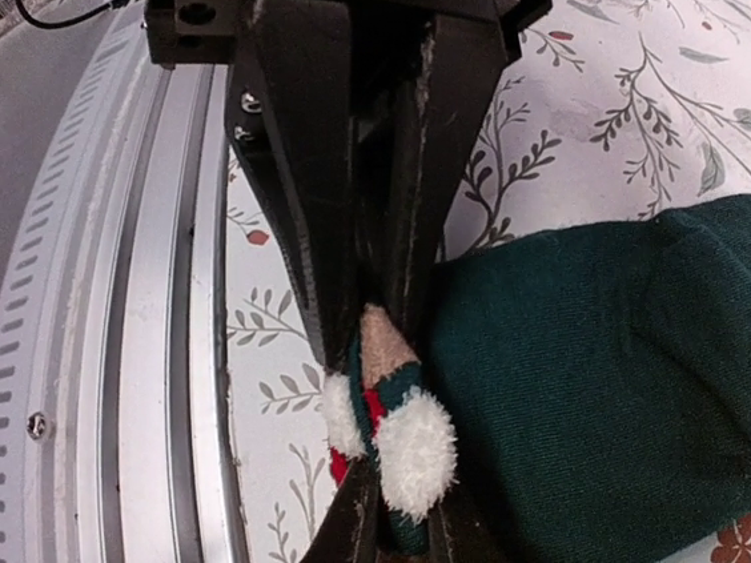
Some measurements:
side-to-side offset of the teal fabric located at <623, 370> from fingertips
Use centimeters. That's 4.8 centimeters right.
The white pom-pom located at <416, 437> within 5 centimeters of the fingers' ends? Yes.
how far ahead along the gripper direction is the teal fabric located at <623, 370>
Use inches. I'd say 0.2 inches.
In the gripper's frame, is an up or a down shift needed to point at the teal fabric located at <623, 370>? It's up in the gripper's frame.
